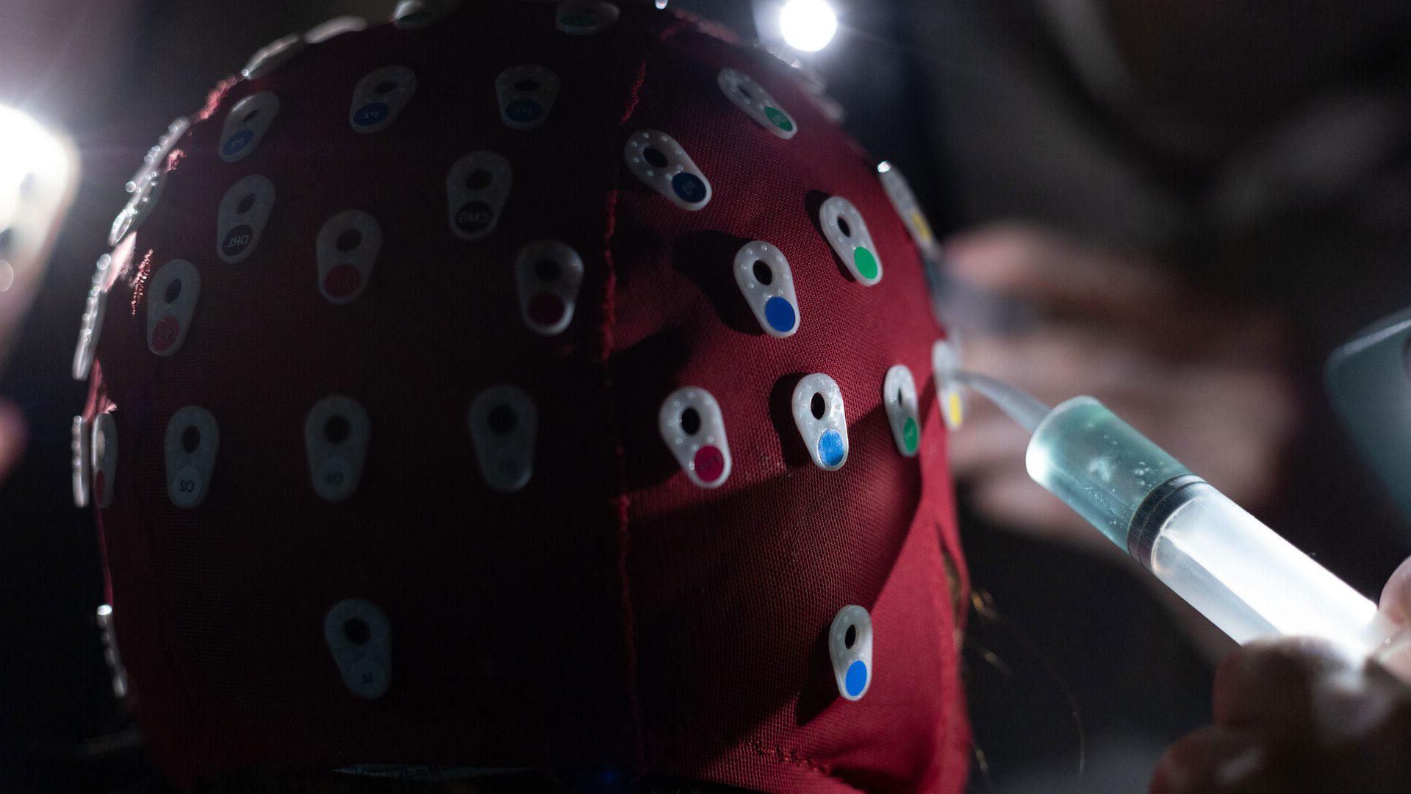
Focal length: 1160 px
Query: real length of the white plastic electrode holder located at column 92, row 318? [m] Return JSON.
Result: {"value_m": 0.024}
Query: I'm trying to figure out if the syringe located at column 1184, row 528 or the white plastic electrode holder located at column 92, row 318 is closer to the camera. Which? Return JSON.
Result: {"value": "syringe"}
